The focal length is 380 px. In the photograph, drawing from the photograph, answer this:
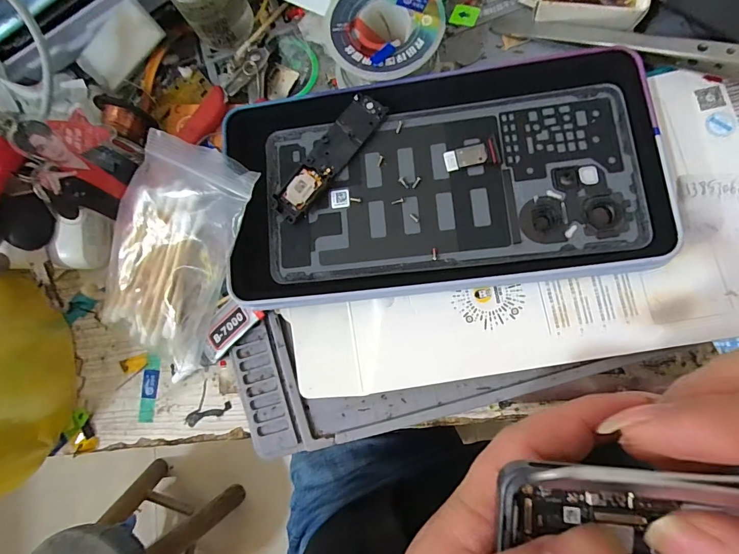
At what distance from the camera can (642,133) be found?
0.161 metres

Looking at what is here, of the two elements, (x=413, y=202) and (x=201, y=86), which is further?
(x=201, y=86)

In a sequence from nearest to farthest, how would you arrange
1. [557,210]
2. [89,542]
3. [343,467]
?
[557,210] < [343,467] < [89,542]

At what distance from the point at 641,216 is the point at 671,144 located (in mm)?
43

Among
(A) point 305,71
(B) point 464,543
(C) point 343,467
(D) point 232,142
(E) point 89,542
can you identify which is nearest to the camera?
(B) point 464,543

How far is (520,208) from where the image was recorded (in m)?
0.165

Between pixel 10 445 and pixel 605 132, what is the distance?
31.1 cm

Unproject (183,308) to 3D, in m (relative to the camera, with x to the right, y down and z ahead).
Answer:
(-0.092, 0.016, 0.191)

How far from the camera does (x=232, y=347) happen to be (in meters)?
0.195

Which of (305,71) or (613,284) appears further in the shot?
(305,71)

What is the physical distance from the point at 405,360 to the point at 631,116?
14.3 centimetres

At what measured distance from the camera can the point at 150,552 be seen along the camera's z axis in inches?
27.67

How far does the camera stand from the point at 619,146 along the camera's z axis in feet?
0.538

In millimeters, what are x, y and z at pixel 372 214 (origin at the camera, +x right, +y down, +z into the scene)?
(2, -28, 175)

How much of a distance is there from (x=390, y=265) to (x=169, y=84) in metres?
0.175

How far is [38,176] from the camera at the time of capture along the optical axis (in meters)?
0.178

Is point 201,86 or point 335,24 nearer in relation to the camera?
point 335,24

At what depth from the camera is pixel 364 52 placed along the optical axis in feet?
0.567

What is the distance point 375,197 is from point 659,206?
0.382ft

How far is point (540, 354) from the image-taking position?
0.544 feet

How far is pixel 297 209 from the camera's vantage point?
0.176 meters

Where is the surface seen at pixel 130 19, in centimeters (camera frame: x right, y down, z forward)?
(-12.3, -13.3, 19.9)

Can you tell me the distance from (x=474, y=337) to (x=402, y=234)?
0.055 metres
